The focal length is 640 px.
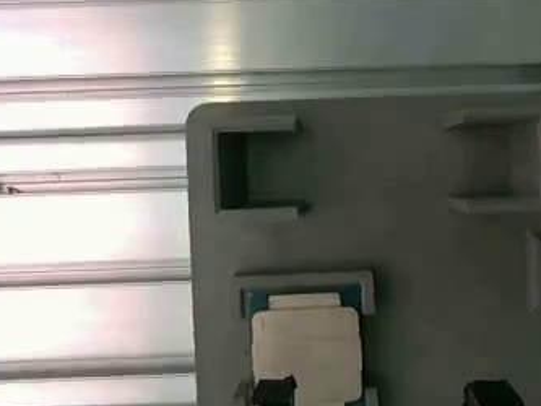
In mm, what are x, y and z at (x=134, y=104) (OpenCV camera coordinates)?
(-57, -42, 278)

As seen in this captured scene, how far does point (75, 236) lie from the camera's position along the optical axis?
282 millimetres

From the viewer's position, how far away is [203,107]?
26.2 centimetres

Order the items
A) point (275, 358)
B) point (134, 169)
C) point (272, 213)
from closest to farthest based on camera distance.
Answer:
1. point (272, 213)
2. point (275, 358)
3. point (134, 169)

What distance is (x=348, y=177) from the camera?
10.40 inches

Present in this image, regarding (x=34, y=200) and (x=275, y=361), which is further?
(x=34, y=200)

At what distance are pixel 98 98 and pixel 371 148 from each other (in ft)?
0.385

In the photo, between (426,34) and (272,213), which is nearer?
(272,213)

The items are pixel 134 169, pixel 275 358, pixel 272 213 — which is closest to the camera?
pixel 272 213

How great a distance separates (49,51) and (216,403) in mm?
163

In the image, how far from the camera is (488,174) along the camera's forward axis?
0.259 metres

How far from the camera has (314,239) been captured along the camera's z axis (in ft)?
0.874

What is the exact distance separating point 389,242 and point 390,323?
3.4cm

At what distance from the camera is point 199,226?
27.0 cm

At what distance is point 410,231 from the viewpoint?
0.862 ft

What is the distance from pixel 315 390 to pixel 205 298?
5.8 cm

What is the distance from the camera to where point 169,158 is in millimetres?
277

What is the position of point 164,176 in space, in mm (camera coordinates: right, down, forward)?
(-44, -12, 277)

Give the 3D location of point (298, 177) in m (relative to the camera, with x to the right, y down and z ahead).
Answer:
(0.012, -0.011, 0.266)

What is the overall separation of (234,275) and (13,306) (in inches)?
3.74

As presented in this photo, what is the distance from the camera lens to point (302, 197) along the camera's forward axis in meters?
0.266

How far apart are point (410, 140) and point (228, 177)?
77mm
